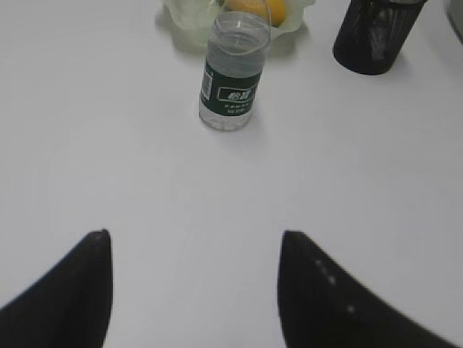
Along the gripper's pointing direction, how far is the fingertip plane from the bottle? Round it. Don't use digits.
twelve inches
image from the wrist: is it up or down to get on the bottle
up
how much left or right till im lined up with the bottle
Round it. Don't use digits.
two inches to the right
